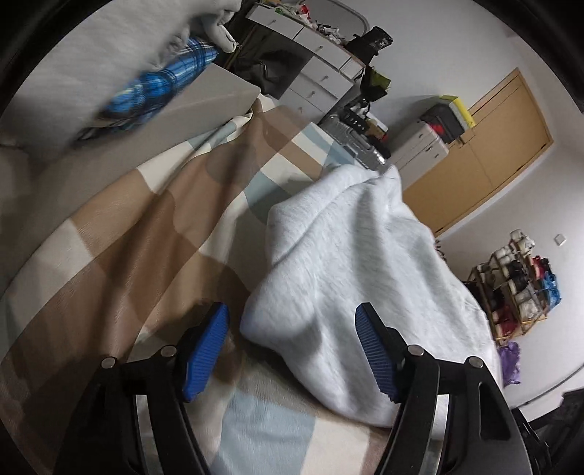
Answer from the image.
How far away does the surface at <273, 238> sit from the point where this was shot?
Approximately 131 mm
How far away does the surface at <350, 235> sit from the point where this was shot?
Approximately 171 mm
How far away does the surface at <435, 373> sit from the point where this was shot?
Approximately 57 mm
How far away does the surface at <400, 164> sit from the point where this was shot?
Approximately 1336 mm
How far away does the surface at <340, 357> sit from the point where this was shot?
Approximately 120 mm
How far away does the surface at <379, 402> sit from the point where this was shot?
Approximately 112 mm
